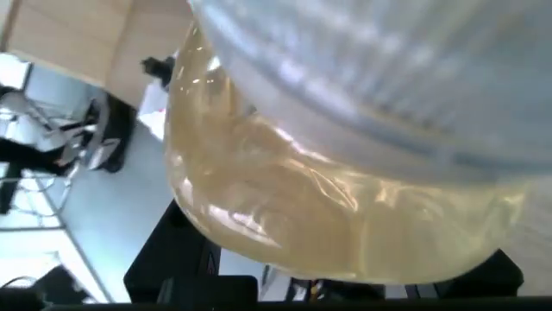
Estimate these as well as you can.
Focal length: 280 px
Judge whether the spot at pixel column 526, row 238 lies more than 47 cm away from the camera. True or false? False
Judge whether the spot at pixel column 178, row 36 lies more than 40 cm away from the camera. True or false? True
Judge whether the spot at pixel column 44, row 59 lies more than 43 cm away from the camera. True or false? True
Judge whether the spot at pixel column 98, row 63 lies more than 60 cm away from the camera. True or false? True
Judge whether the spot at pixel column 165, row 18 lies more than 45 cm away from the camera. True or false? True
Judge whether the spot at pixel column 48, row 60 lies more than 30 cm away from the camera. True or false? True
